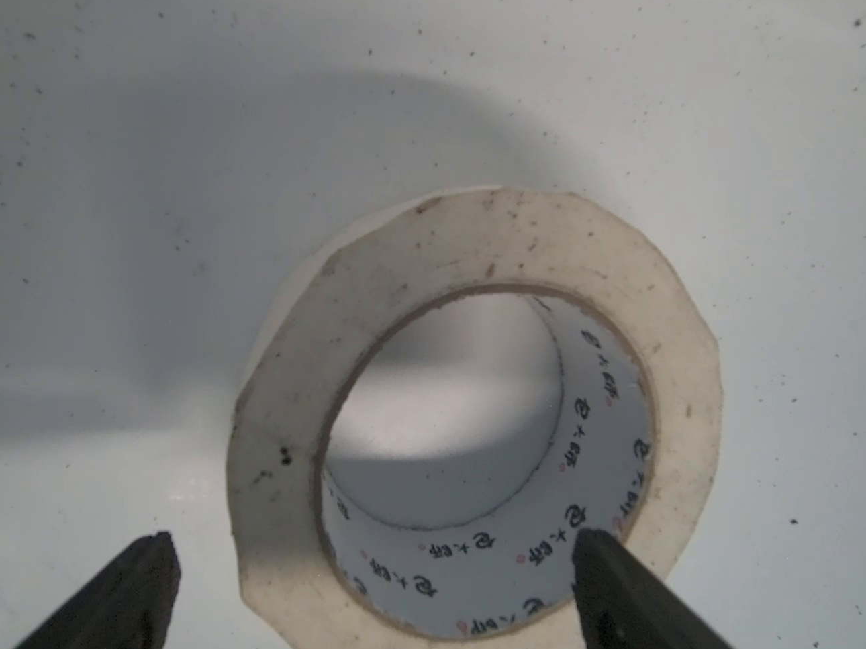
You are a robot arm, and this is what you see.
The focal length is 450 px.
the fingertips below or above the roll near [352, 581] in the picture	above
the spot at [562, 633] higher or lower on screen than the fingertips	lower
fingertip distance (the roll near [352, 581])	1.2 cm
